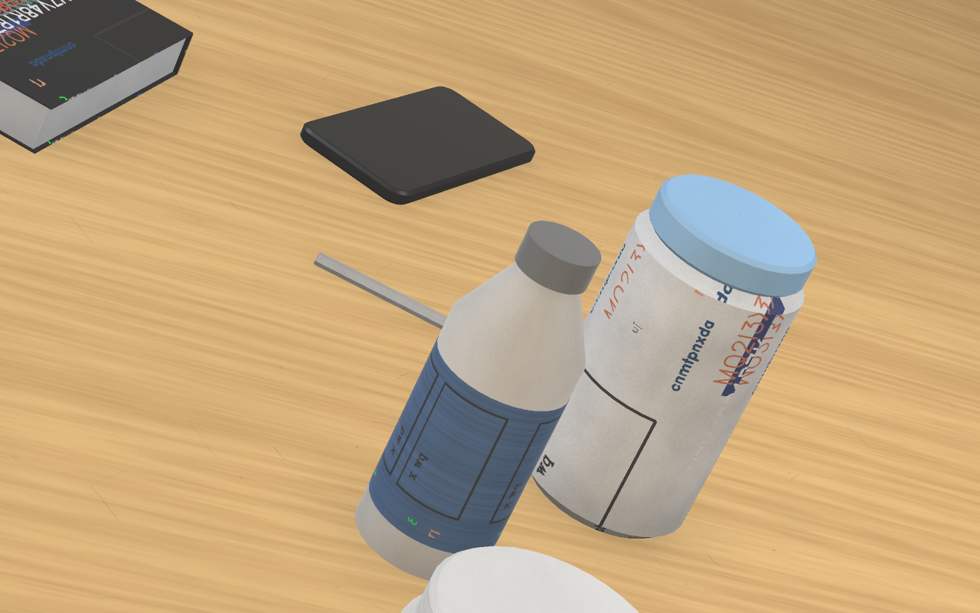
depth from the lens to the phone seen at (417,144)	1323 mm
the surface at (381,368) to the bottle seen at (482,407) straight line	169 mm
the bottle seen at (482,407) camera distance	965 mm
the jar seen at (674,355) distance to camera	1040 mm
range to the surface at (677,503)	1083 mm
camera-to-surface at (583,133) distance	1449 mm
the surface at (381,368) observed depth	1128 mm
